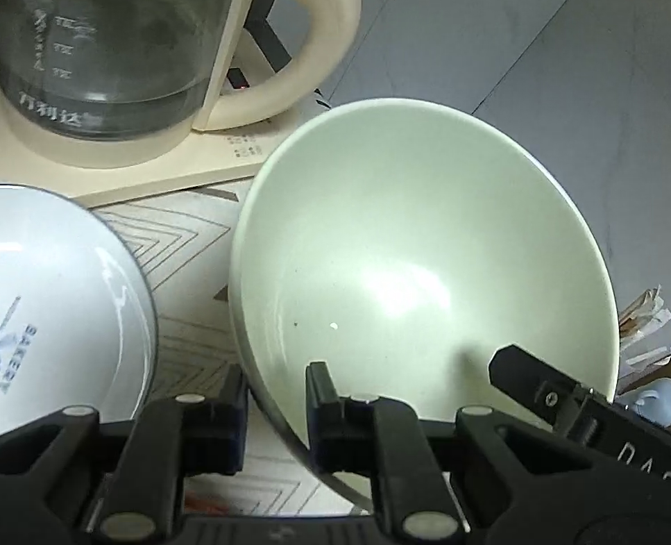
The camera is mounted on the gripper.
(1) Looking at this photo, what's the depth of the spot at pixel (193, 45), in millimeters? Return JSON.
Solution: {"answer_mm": 242}
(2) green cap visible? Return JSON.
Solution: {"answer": false}
